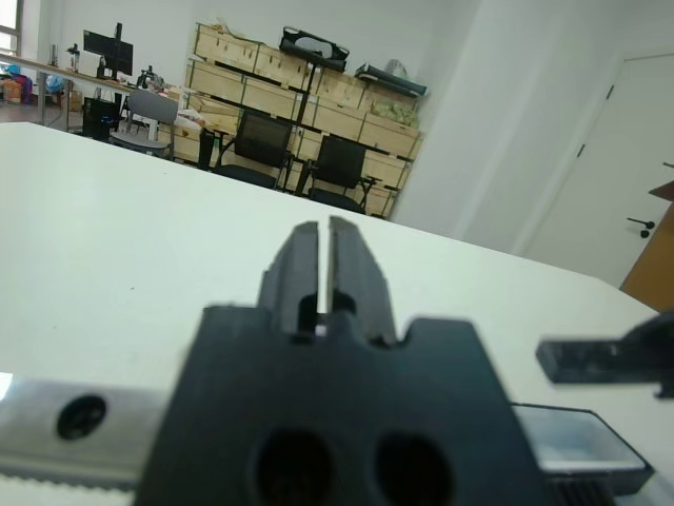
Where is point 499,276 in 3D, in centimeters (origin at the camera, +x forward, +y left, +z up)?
(55.9, -32.1, -3.9)

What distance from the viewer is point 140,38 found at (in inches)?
118.52

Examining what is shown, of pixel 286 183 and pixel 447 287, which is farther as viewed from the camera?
pixel 286 183

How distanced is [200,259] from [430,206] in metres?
2.754

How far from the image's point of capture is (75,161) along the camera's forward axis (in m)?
0.466

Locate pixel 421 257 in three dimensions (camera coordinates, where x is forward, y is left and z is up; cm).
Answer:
(53.4, -17.3, -0.5)

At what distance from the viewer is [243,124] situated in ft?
8.882

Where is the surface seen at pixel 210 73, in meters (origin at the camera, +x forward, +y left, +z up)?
(2.883, 1.037, 1.693)

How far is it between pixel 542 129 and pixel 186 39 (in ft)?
10.744

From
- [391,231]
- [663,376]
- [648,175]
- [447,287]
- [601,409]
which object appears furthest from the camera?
[648,175]

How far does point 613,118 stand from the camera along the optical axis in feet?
6.919

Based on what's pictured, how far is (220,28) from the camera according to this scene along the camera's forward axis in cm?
279.3

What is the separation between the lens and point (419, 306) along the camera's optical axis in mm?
362

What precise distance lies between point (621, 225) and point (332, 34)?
279.9 centimetres

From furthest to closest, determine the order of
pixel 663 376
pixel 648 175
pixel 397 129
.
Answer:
pixel 397 129 > pixel 648 175 > pixel 663 376

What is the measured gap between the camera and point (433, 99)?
2.655 meters

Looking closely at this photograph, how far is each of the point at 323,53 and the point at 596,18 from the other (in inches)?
80.73

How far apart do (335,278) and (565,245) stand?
2785mm

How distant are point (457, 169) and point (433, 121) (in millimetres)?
447

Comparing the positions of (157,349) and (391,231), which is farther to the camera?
(391,231)

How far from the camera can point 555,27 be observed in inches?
85.87

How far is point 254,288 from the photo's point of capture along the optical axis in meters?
0.289

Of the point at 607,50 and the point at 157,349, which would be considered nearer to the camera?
the point at 157,349
